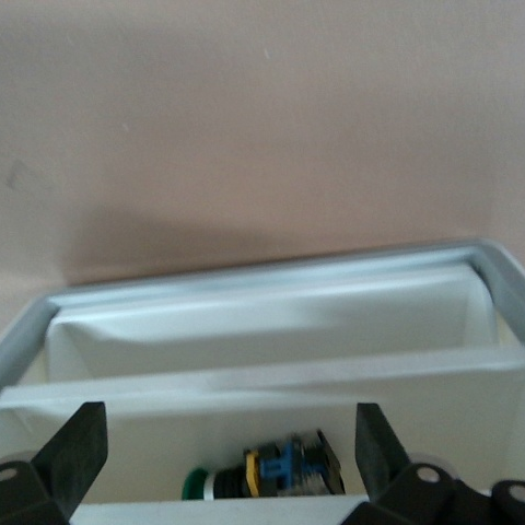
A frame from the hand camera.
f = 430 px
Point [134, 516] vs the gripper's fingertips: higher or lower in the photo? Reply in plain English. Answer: In the photo, point [134, 516] appears lower than the gripper's fingertips.
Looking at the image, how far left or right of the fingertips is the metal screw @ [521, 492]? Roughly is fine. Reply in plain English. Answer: Relative to the jaws, the side-to-side position of the metal screw @ [521, 492] is 7 centimetres to the right.
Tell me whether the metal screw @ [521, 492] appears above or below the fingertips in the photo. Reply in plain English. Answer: The metal screw @ [521, 492] appears below the fingertips in the photo.
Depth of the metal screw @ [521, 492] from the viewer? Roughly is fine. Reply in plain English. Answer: From the lens, the metal screw @ [521, 492] is about 10 centimetres away.
